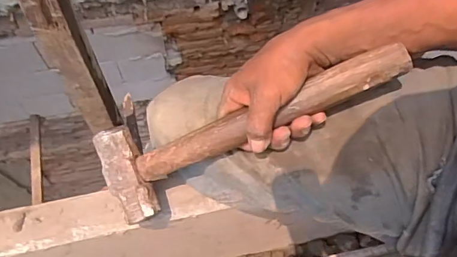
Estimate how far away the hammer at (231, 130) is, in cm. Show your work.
Edge pixels: (120, 203), (402, 44)
Physical span across the line of sight ≈ 30.9 cm
Apparent span = √((402 - 120)² + (203 - 44)²) = 324 px
Focal length ≈ 450 px
Distance from the camera = focal length · physical span / apparent span = 450 · 30.9 / 324 = 42.9 cm
